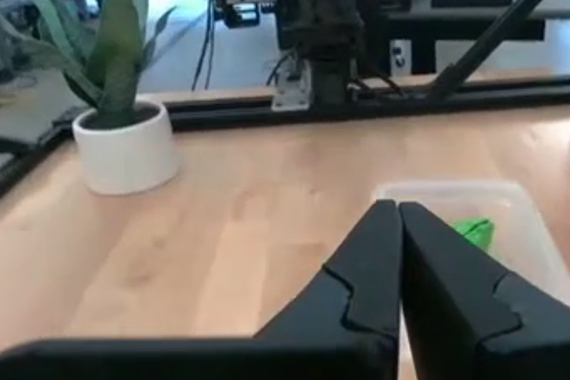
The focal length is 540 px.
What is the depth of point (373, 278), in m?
0.07
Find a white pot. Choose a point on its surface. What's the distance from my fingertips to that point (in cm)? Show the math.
Where the fingertips would meet: at (403, 230), depth: about 11.0 cm
White pot: at (127, 154), depth: about 54.8 cm
Forward = object depth - fingertip depth = 54.8 - 11.0 = 43.8 cm
Right of the fingertips: about -23.9 cm
Down from the fingertips: about 0.0 cm
Straight-line distance = sqrt(forward^2 + right^2 + down^2) = sqrt(43.8^2 + (-23.9)^2 + 0.0^2) = 49.9 cm
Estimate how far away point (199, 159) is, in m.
0.63
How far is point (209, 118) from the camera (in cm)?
71.4
